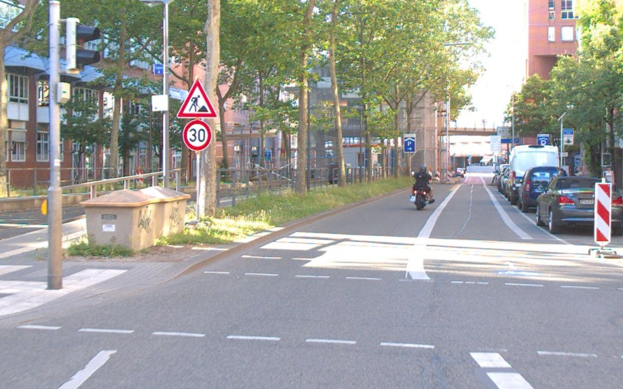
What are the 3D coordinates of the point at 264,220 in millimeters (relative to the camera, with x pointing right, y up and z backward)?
(-1164, -593, -20442)

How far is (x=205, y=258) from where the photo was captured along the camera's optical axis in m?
12.9

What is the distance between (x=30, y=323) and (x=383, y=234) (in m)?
11.5

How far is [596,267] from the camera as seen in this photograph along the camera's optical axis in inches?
516

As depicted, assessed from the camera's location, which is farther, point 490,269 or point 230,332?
point 490,269

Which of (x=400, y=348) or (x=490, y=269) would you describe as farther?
(x=490, y=269)

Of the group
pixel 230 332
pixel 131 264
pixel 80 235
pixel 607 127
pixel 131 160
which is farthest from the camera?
pixel 131 160

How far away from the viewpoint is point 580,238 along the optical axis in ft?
60.9

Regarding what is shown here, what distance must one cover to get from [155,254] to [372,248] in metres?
4.30

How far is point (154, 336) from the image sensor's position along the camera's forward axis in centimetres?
760

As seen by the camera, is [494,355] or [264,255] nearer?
[494,355]

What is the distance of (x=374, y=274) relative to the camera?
11825mm

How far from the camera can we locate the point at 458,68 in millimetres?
74937

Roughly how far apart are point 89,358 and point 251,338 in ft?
4.71

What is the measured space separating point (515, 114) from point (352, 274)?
67376 millimetres

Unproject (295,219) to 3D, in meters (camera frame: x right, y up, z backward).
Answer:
(-0.41, -0.61, -21.45)

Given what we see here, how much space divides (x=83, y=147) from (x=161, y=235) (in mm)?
48101

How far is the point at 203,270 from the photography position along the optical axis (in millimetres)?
12188

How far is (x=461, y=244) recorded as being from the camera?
16755 mm

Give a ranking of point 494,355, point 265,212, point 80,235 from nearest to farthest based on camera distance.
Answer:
point 494,355, point 80,235, point 265,212

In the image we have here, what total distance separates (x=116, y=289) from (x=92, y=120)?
50447mm

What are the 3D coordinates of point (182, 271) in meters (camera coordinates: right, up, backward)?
(-1.78, -1.01, -11.54)

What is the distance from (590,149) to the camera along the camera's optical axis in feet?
184
